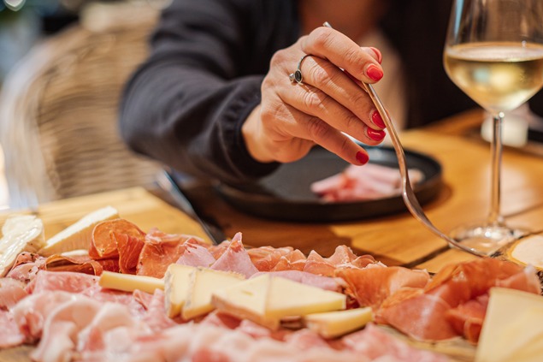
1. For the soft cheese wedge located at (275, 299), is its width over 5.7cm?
no
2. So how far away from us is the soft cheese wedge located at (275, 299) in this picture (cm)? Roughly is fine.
65cm, roughly.
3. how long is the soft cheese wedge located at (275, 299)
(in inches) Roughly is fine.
Around 3in, longest side.
